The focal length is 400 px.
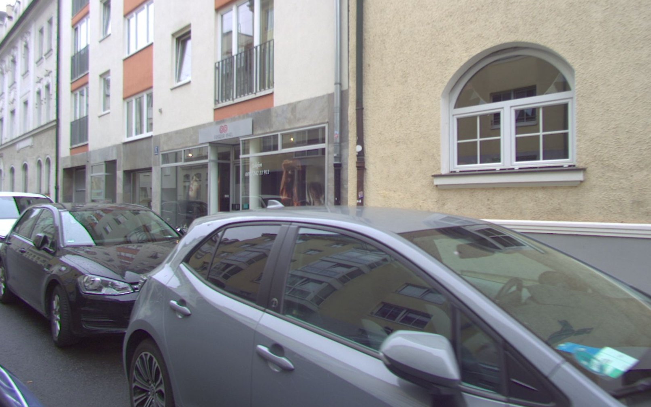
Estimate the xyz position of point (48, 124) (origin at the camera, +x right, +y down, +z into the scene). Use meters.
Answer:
(-12.97, -3.63, 19.26)

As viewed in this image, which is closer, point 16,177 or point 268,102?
point 268,102

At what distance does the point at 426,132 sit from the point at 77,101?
17.1m

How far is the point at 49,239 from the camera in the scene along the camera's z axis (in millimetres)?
4627

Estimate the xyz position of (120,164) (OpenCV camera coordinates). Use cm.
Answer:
(-686, -127, 1374)

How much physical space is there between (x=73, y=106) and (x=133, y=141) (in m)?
6.80

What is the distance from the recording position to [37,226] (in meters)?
5.50

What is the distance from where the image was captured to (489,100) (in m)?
5.74

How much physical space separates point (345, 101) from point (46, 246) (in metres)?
4.71

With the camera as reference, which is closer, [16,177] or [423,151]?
[423,151]

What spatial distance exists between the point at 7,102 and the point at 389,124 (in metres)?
30.0

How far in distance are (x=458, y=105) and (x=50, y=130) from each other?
20.5 m

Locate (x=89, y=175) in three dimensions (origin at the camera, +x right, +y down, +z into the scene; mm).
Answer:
(-9096, -1073, 15857)

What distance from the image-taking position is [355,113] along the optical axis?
676cm

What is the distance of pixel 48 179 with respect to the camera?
20292mm

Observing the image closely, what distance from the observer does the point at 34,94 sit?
71.2 ft

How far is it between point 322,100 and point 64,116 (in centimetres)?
1580

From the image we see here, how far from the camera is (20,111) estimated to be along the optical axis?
23.9 m

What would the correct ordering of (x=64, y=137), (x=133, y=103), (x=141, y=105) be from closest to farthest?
(x=133, y=103) → (x=141, y=105) → (x=64, y=137)

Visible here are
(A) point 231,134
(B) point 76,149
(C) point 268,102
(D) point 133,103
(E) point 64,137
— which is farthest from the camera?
(E) point 64,137

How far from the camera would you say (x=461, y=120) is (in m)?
5.77

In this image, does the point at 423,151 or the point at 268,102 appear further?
the point at 268,102

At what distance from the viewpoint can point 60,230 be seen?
567cm
